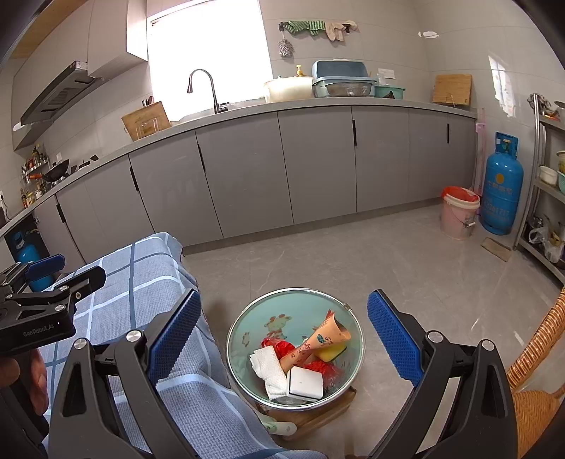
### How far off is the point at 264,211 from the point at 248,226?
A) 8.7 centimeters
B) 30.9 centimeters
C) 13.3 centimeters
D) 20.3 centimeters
C)

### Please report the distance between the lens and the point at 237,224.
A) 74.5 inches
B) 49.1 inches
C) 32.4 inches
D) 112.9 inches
B)

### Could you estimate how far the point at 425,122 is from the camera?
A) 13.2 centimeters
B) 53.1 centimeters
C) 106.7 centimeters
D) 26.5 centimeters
C)

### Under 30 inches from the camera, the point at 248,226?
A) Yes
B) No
B)

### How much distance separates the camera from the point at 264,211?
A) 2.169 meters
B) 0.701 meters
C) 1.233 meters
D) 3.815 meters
C)

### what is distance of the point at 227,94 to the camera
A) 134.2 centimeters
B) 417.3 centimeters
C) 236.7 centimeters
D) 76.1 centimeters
A)

